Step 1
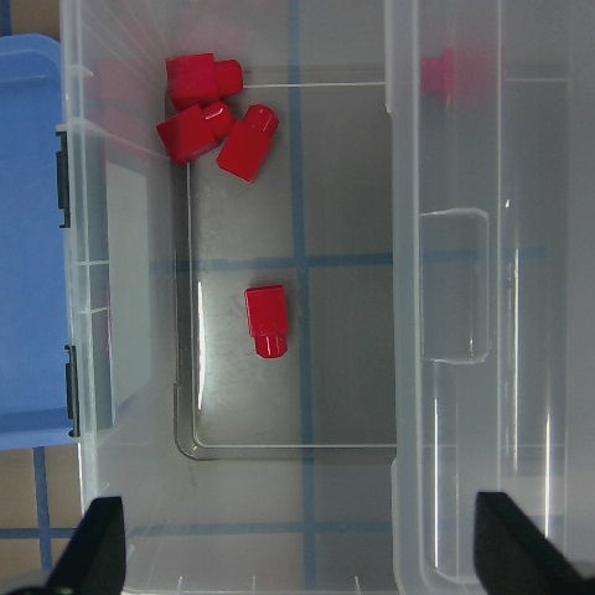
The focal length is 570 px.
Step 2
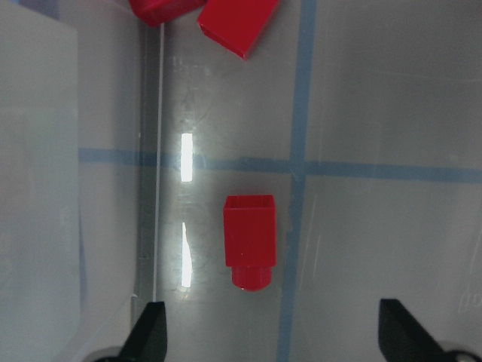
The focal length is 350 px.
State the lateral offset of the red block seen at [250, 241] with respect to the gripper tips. left: 8 mm
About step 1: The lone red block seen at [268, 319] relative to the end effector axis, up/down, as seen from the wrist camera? up: 9 mm
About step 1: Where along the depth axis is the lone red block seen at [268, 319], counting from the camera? 453 mm
